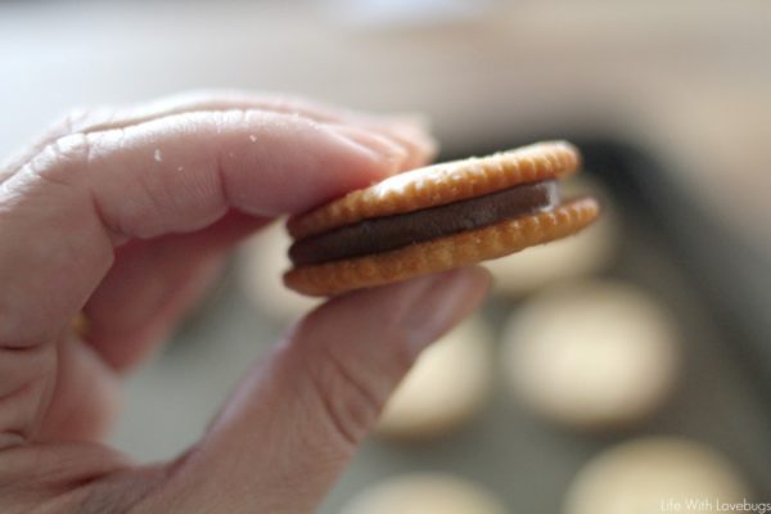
How wide does the round cracker in background @ (x=591, y=354) measure in centimeters? Return JSON. -> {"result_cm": 4.7}
nearer the camera? the round cracker in background @ (x=591, y=354) or the round cracker @ (x=443, y=252)
Return JSON. -> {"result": "round cracker"}
Sanity check: how long is the round cracker @ (x=443, y=252) really in centimeters? Return JSON. -> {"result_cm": 4.6}
The length of the melted chocolate filling @ (x=423, y=224) is what in centimeters? Return JSON. -> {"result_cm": 4.0}
For this image, determine the depth of the melted chocolate filling @ (x=423, y=224). (in centimeters) Return JSON. -> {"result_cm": 17.0}
